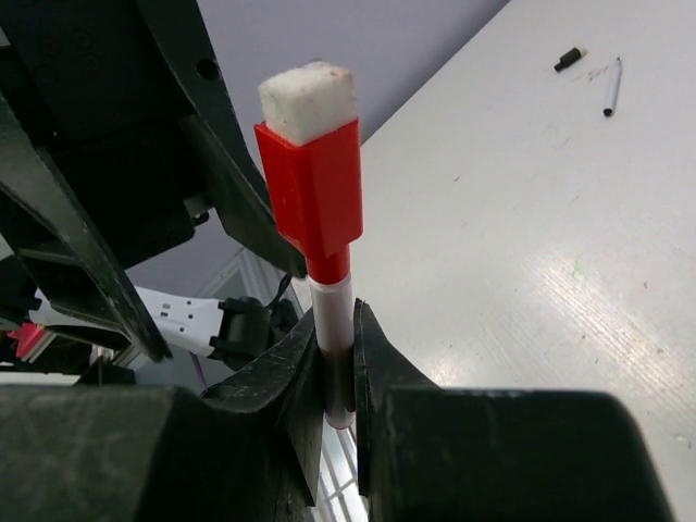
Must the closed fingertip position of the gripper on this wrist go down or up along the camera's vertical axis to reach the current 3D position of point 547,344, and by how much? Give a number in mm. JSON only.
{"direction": "down", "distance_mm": 71}

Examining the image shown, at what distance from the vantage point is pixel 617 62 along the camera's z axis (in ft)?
1.749

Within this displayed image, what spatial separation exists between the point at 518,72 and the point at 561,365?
0.433 m

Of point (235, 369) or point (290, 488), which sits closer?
point (290, 488)

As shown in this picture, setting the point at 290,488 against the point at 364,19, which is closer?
the point at 290,488

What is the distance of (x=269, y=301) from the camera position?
2.421 feet

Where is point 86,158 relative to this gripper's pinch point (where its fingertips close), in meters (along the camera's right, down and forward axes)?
(-0.092, -0.055, 0.003)

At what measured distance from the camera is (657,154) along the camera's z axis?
45.7cm

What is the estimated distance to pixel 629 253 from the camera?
1.418 ft

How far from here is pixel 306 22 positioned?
64.2cm

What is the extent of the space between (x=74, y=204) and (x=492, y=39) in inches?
28.74

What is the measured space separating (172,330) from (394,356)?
1.544 ft

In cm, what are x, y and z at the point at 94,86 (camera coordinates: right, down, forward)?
(-9.1, -6.0, 14.7)

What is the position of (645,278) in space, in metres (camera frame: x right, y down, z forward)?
(0.282, 0.020, 0.414)

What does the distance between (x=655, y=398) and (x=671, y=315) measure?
0.254 ft

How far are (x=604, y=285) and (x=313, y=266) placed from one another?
1.424 feet

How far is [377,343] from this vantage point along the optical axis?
0.335ft

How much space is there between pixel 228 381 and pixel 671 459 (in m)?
0.415

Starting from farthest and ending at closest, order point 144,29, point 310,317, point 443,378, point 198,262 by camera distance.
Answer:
point 198,262, point 443,378, point 144,29, point 310,317

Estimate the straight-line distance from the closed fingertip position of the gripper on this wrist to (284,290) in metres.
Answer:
0.577

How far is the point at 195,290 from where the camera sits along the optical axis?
34.82 inches

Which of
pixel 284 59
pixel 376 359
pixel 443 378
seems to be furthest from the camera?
pixel 284 59

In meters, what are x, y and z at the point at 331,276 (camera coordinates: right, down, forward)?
(-0.005, 0.004, 0.092)

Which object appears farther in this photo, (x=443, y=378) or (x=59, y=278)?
(x=443, y=378)

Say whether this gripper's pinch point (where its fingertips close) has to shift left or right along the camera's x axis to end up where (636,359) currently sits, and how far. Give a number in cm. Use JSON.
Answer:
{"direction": "right", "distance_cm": 26.4}

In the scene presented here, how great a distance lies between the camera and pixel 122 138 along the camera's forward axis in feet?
0.516

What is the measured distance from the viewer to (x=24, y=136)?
4.83 inches
